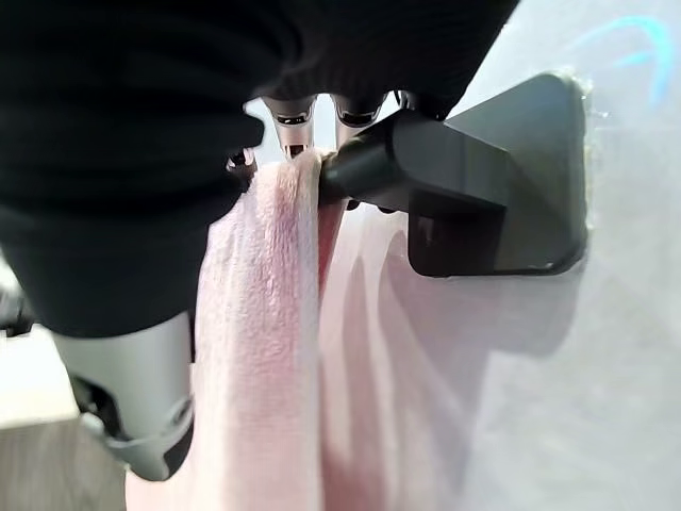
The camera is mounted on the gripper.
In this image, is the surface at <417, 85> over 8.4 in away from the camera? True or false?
False

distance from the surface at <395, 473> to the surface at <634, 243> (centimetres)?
18.1

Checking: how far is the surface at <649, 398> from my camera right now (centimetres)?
12.5

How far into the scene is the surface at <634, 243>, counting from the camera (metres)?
0.133

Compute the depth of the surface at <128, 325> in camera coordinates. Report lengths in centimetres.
6.5

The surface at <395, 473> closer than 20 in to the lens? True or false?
True

